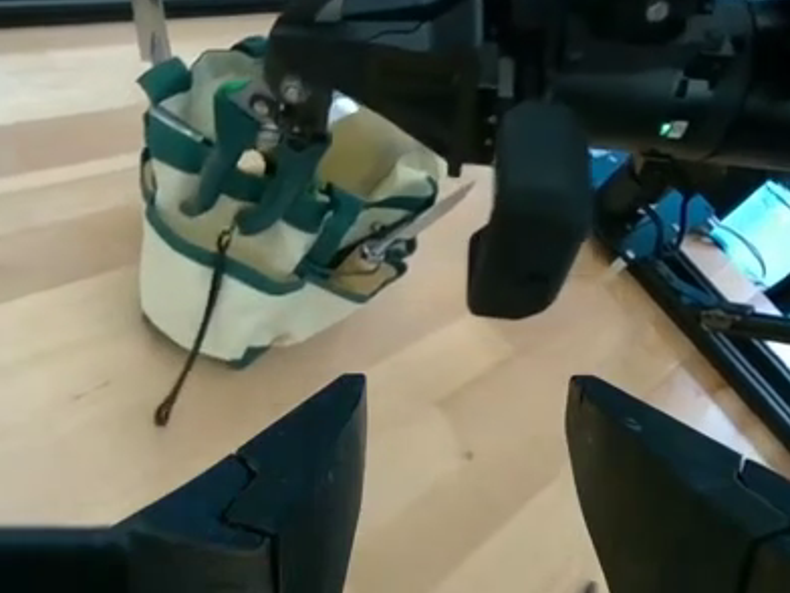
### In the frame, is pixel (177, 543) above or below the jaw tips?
below

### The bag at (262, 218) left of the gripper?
yes

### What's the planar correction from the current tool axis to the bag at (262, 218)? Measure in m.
left by 0.080 m, down by 0.021 m

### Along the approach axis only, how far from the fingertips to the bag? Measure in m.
approx. 0.215 m

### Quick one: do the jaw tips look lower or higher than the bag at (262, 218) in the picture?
lower

